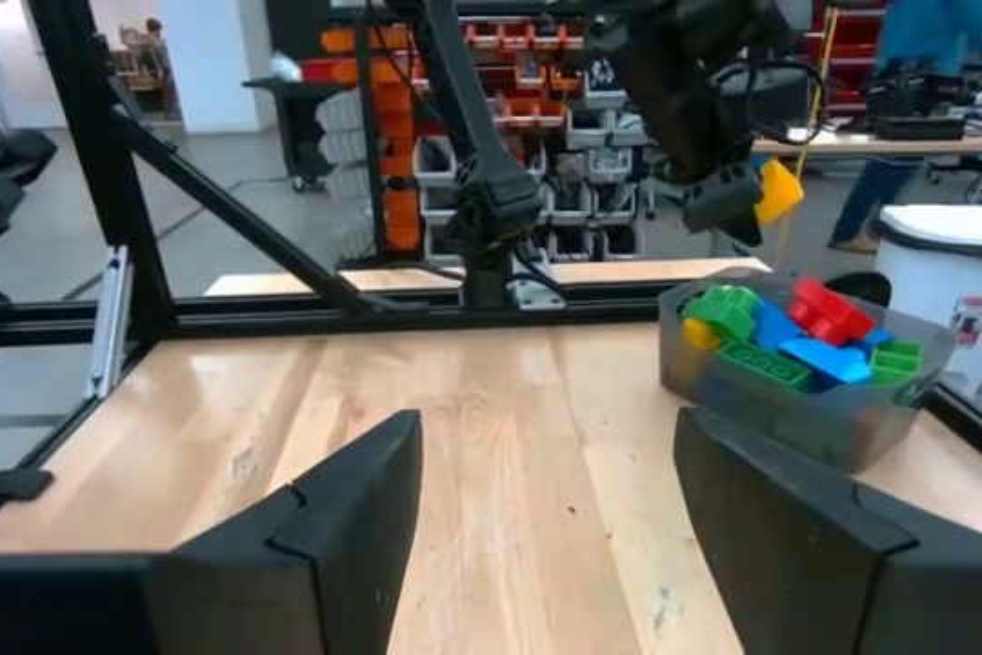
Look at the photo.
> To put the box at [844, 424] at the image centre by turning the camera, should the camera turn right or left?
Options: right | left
right
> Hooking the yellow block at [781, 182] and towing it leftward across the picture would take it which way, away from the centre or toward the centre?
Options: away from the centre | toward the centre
toward the centre
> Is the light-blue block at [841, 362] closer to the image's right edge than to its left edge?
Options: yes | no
yes
